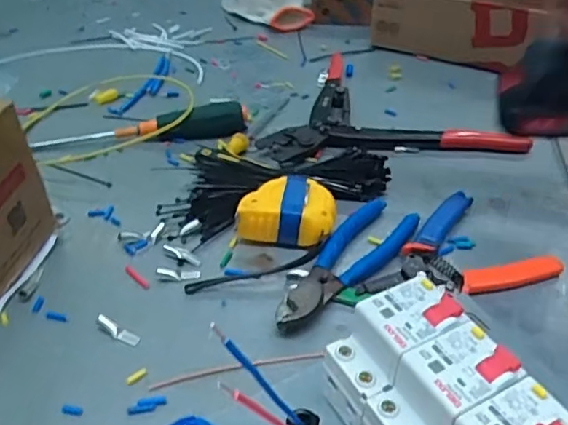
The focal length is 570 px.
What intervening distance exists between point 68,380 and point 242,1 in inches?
29.04

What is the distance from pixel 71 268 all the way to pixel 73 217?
0.211ft

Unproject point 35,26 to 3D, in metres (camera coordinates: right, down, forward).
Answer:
(-0.385, -0.288, 0.882)

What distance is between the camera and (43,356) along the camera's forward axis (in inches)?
14.41

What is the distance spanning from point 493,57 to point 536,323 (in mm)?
442

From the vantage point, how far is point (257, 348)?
369 mm

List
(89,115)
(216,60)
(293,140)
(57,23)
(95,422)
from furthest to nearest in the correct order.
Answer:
(57,23)
(216,60)
(89,115)
(293,140)
(95,422)

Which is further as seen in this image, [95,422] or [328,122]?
[328,122]

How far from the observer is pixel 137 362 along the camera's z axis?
0.359 metres

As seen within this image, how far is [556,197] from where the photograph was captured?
507mm

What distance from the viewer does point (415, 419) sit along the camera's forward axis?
0.843ft

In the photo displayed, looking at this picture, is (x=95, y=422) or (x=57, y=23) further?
(x=57, y=23)

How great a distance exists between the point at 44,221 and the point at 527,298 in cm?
36.4

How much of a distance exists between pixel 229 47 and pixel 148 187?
372 mm

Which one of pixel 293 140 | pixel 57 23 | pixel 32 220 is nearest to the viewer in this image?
pixel 32 220

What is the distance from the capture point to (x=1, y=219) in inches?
15.42

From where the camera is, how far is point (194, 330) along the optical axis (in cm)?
37.7

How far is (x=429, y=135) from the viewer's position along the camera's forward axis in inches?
22.86

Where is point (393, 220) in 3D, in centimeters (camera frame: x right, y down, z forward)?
(9.3, 0.6, 48.4)

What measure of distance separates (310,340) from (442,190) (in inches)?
8.92

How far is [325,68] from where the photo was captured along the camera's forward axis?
732mm

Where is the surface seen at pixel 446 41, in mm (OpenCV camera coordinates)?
(210, -221, 736)

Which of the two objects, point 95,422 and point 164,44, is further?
point 164,44
